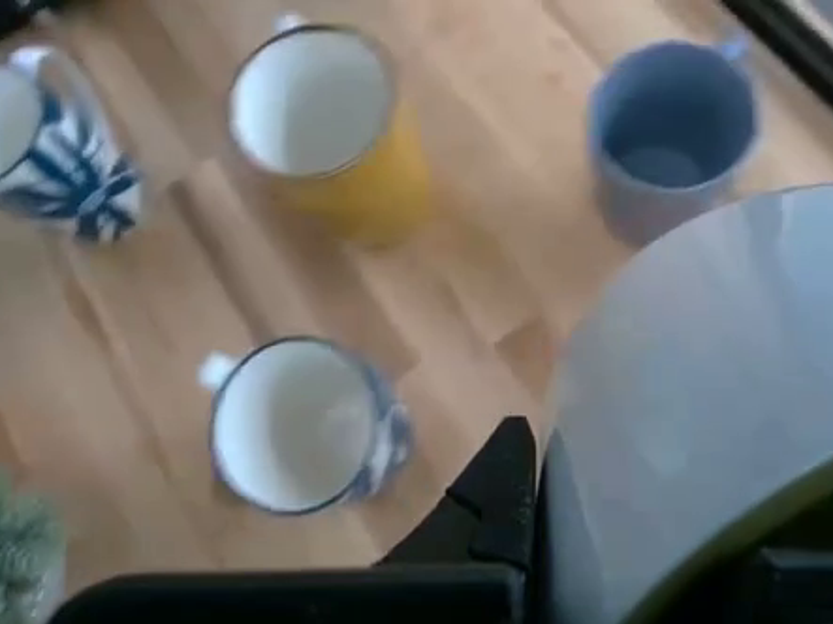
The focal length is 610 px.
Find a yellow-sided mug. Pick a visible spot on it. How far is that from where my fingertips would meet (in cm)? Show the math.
Where the fingertips would meet: pixel (552, 443), depth ~ 10.9 cm
Yellow-sided mug: pixel (324, 132), depth ~ 33.3 cm
Ahead = object depth - fingertip depth = 33.3 - 10.9 = 22.4 cm
Right of the fingertips ~ -10.2 cm
Down from the fingertips ~ -13.1 cm
Distance = sqrt(ahead**2 + right**2 + down**2) = sqrt(22.4**2 + (-10.2)**2 + (-13.1)**2) = 27.9 cm
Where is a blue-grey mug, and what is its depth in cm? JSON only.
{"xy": [672, 123], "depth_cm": 35.9}
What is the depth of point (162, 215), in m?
0.455
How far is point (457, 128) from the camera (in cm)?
44.2
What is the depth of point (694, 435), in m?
0.069
